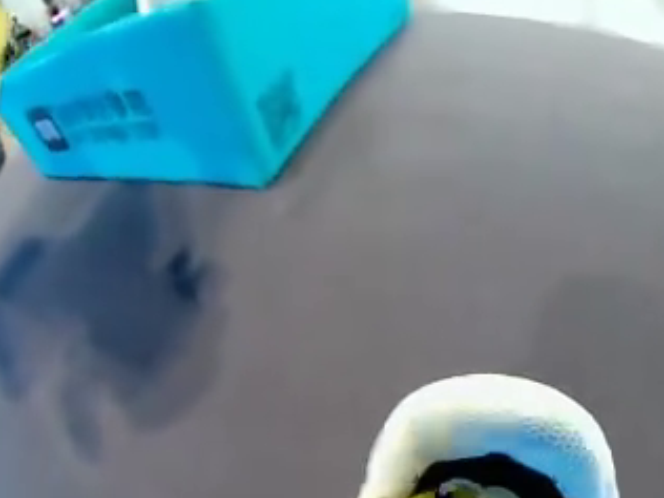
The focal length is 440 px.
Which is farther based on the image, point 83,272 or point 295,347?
point 83,272

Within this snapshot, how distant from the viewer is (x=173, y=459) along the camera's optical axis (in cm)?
20.1

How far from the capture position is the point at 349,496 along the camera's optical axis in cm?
16.8

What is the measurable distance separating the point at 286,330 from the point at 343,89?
0.228 m

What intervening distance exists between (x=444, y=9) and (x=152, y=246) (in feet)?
1.321

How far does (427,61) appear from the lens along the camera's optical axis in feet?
1.233

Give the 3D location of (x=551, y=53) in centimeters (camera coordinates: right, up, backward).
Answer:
(19.2, 19.6, -35.7)

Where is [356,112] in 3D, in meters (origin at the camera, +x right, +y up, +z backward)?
(0.015, 0.109, -0.342)

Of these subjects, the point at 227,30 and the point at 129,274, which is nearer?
the point at 227,30

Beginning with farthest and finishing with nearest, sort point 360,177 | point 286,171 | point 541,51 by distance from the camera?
point 541,51 → point 286,171 → point 360,177

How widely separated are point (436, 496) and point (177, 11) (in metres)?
0.254

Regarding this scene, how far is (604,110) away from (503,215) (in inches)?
5.95

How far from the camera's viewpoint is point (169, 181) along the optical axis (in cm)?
34.9

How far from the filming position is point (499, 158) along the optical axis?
0.897 feet

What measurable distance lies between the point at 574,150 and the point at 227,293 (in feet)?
0.796

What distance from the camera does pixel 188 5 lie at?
208mm

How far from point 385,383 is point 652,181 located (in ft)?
0.714

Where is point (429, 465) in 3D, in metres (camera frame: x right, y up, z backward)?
(0.021, -0.050, -0.093)

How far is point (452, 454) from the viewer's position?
9.0 cm

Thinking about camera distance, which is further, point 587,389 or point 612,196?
point 612,196

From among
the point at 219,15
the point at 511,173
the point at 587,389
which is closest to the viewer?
the point at 587,389

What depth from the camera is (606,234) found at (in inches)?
8.54

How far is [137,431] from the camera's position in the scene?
0.217m
